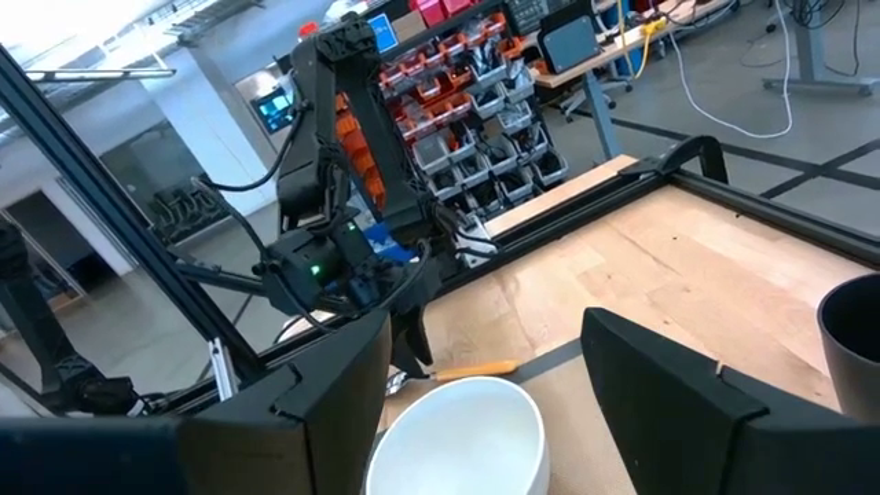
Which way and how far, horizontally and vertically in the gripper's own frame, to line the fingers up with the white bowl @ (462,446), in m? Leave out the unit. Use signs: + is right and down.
(0.008, 0.257)
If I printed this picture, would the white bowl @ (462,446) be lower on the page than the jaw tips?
yes
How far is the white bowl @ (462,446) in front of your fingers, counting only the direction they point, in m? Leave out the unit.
0.225
